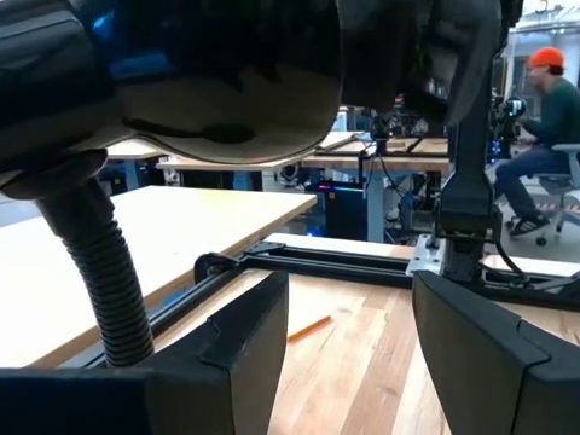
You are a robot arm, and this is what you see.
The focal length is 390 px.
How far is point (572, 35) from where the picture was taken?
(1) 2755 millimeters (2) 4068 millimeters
2

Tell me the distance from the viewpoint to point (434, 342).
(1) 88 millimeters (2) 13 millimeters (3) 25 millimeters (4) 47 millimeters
1

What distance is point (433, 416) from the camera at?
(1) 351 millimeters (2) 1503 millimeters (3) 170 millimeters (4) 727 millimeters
1

